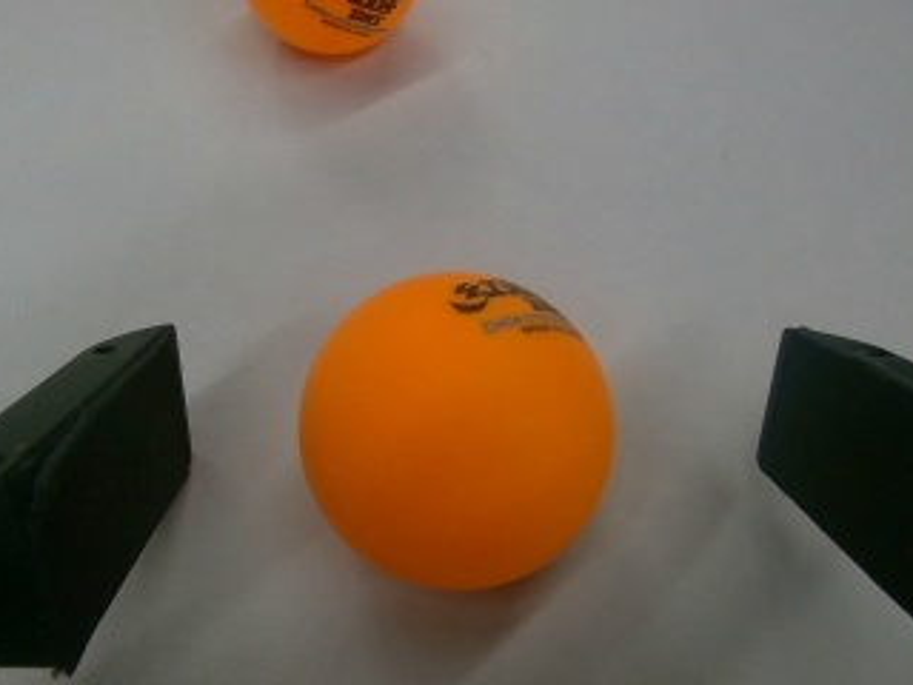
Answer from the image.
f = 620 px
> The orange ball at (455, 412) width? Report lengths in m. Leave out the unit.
0.037
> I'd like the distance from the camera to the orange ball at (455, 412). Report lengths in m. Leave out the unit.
0.066
